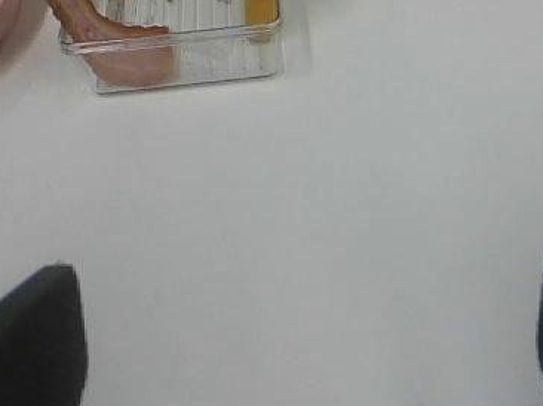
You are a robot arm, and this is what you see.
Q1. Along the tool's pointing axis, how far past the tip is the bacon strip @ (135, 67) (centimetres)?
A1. 34.1

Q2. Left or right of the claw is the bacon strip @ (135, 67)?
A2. left

